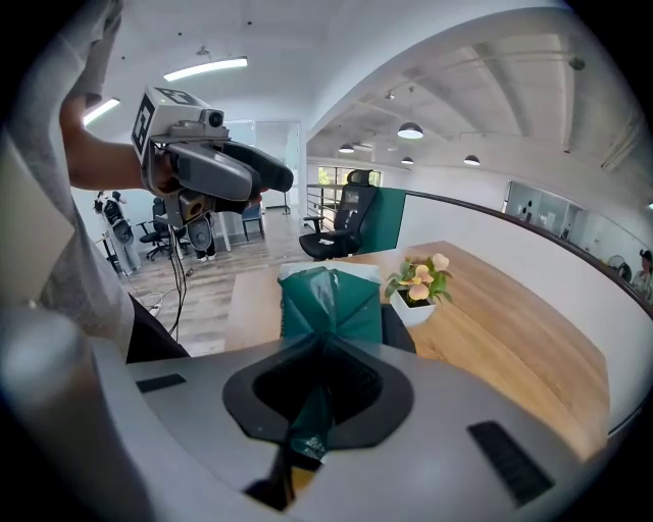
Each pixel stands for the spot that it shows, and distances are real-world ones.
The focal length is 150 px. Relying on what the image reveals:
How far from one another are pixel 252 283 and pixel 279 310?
134 millimetres

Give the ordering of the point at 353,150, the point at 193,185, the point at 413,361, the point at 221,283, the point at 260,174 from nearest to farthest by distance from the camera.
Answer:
the point at 413,361
the point at 193,185
the point at 260,174
the point at 221,283
the point at 353,150

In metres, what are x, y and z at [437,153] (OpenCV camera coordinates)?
(4.297, -4.102, 4.592)

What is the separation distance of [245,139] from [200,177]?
12.021 feet

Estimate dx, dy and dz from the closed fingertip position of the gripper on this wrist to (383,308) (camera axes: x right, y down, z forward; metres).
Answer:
(0.089, 0.022, 0.109)

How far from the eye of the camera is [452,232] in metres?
0.712

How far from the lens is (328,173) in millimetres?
4984

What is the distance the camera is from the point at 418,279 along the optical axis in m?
0.240

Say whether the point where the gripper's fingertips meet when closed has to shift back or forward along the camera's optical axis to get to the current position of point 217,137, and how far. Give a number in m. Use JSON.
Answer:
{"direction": "forward", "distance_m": 0.022}

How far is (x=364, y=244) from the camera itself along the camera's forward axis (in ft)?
5.115

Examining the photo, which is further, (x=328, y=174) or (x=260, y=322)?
(x=328, y=174)

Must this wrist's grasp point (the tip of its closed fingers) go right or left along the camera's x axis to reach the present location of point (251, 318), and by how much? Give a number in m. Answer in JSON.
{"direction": "left", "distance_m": 0.153}

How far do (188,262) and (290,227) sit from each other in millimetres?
2224

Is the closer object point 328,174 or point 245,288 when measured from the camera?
point 245,288

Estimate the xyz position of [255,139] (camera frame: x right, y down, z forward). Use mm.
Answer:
(-1476, -2434, 2523)

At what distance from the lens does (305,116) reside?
2618 millimetres

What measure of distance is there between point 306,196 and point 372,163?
3.397 metres

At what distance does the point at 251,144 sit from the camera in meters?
2.533

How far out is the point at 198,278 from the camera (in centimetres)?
163.5

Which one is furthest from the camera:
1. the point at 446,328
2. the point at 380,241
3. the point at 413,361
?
the point at 380,241

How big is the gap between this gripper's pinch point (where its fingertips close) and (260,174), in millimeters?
165

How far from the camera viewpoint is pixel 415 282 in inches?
9.43

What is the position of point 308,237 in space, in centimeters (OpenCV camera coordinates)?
(-21.0, -22.9, 167.9)

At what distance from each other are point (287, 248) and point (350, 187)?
1.450 metres

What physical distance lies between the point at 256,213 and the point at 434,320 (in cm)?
329.0

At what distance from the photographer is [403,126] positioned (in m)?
2.274
